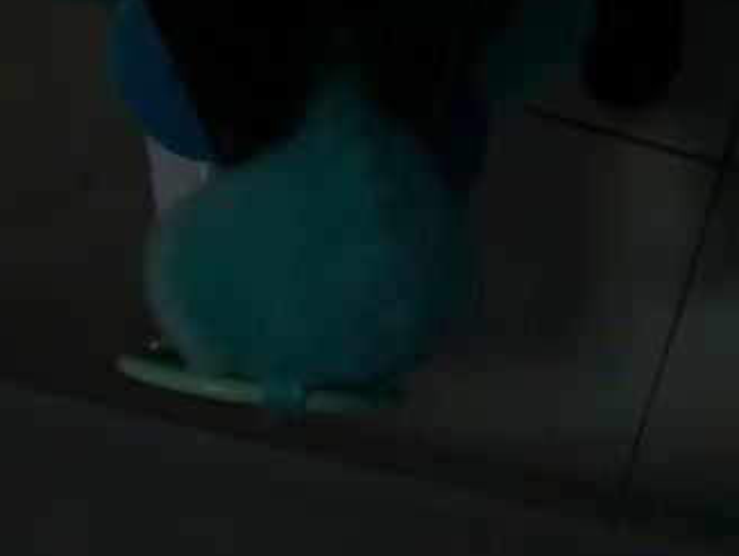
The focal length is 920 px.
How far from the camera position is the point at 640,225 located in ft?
2.29

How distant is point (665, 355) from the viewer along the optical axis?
2.321 feet

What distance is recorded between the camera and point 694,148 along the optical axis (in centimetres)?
69.7

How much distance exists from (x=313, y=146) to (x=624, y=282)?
0.65 m

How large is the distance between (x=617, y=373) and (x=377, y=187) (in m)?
0.65

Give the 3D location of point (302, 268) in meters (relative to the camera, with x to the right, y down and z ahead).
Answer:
(-0.006, -0.001, 0.086)

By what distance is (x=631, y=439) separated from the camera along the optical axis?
2.330 feet

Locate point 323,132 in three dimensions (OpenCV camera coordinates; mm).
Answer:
(-4, -13, 82)

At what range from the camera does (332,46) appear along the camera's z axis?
3.21 inches

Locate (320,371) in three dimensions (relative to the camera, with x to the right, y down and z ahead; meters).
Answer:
(-0.005, 0.009, 0.091)

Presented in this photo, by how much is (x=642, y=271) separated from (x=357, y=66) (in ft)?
2.13

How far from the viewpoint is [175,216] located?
0.10m

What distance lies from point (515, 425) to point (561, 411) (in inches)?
1.35

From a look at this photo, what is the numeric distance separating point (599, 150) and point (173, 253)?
24.86 inches

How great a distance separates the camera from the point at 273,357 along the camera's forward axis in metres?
0.09

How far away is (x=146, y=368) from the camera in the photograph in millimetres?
114

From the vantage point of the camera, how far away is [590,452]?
0.71 metres
